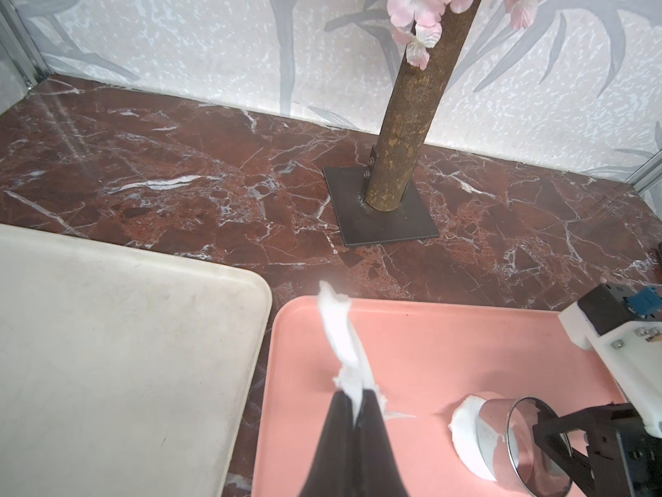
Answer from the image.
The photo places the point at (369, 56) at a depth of 447 mm.
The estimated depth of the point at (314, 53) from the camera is 451 mm.
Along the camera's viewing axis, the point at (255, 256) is 326 mm out.
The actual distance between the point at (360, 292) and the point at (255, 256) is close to 127 mm.
